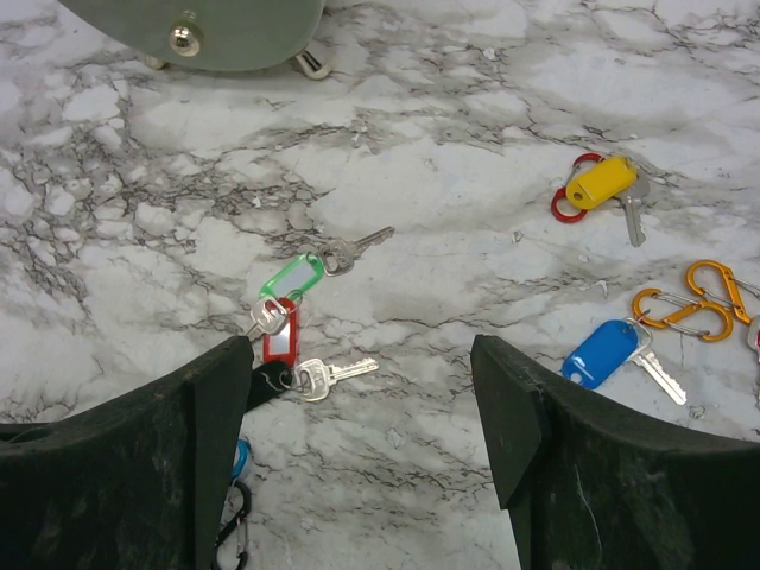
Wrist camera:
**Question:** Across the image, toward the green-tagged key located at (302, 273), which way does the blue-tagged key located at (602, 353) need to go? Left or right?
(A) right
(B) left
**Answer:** B

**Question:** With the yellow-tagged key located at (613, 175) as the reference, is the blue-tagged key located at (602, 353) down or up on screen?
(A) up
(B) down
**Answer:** B

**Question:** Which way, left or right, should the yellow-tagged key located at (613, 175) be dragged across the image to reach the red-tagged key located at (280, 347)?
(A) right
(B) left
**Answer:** B

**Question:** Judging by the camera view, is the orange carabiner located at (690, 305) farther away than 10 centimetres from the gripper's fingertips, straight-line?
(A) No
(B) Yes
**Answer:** B

